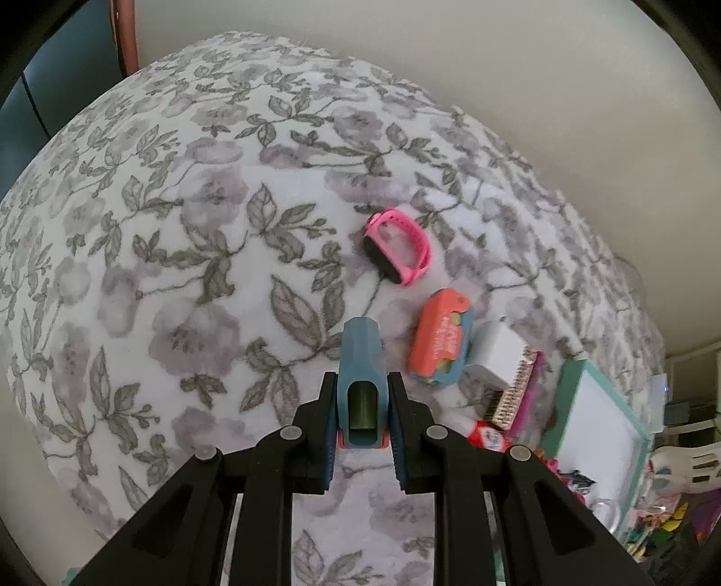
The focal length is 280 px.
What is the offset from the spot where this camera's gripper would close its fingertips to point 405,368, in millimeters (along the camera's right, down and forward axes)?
(34, 8, 68)

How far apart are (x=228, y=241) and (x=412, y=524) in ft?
0.864

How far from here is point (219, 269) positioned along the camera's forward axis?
18.8 cm

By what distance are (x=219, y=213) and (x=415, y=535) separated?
30.4 centimetres

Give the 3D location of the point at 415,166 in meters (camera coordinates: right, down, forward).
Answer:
(0.061, -0.154, 0.265)

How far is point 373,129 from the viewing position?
27.4cm

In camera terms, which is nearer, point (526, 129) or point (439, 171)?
point (439, 171)

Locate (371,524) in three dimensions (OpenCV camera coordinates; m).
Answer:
(0.009, 0.157, 0.157)

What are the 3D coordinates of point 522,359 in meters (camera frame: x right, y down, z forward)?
(0.141, 0.043, 0.207)

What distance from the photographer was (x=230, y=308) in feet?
0.599

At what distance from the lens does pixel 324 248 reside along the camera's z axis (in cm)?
21.3

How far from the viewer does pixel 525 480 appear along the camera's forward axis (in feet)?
0.170

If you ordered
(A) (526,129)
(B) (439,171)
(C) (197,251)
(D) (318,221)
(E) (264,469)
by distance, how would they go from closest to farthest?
1. (E) (264,469)
2. (C) (197,251)
3. (D) (318,221)
4. (B) (439,171)
5. (A) (526,129)

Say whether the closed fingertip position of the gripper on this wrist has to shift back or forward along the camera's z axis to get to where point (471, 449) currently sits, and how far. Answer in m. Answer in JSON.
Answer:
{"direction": "back", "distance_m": 0.063}

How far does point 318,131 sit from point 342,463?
314 millimetres

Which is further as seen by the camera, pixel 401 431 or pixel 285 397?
pixel 285 397

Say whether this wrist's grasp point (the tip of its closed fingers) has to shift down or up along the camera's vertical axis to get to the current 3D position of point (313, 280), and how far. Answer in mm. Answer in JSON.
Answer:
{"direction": "up", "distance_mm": 57}

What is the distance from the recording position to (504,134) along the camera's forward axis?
0.346m

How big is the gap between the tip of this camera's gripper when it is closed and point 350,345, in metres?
0.025

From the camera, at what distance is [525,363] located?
0.207 m

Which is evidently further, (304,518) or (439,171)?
(439,171)

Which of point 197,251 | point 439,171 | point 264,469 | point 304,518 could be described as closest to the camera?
point 264,469

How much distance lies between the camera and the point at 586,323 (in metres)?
0.262

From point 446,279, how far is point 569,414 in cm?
17.4

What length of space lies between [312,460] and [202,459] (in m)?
0.032

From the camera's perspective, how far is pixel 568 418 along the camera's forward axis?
18.4 centimetres

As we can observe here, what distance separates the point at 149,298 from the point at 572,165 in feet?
1.910
